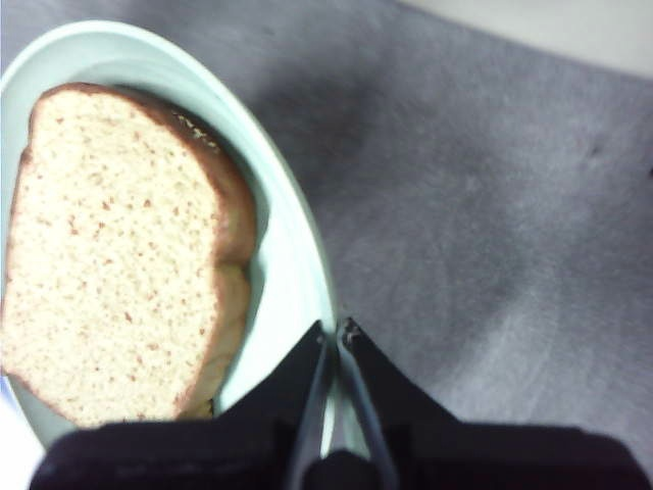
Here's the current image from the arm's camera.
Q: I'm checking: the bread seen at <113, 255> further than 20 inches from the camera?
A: No.
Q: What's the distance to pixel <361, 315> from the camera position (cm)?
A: Around 24 centimeters.
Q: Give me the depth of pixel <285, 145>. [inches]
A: Around 10 inches.
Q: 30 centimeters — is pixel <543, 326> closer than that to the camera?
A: Yes.
